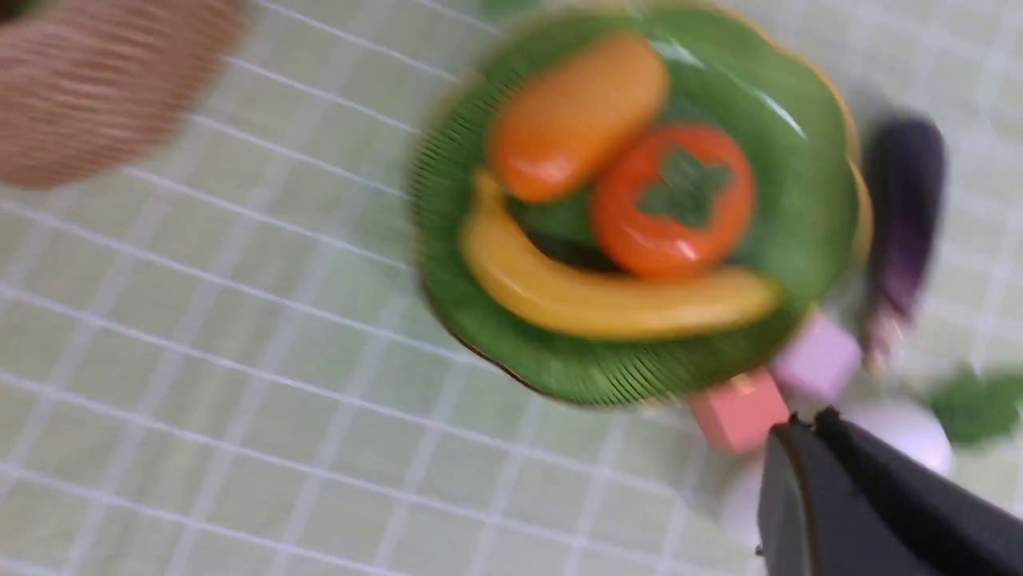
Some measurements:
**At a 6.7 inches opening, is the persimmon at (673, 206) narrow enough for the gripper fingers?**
Yep

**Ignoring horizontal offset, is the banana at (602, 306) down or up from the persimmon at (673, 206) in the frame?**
Down

